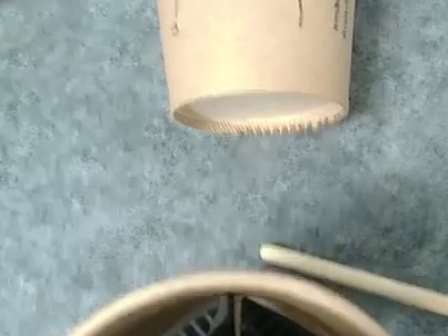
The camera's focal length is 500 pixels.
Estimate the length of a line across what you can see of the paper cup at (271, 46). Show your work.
Actual span ~ 4.9 cm
Edges: (162, 46), (351, 46)
Apparent span = 351 - 162 = 189 px
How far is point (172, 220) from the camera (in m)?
0.16
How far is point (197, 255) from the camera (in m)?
0.16
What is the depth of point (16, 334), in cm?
16.5
